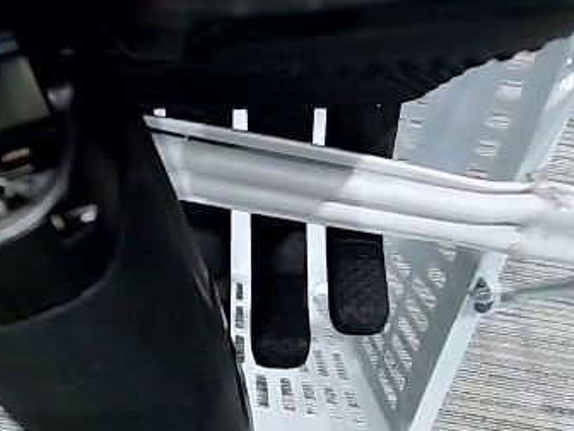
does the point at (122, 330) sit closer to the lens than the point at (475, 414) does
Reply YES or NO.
YES.
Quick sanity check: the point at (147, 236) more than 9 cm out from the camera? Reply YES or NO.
NO.
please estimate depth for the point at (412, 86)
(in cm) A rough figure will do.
8 cm.
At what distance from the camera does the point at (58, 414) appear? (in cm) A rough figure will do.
6 cm.
